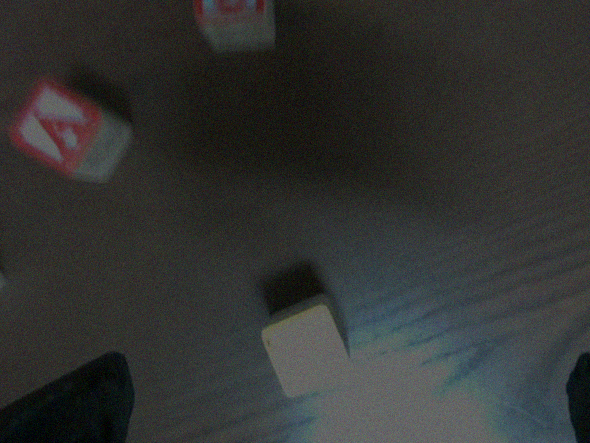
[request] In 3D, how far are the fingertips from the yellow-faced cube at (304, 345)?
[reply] 97 millimeters.
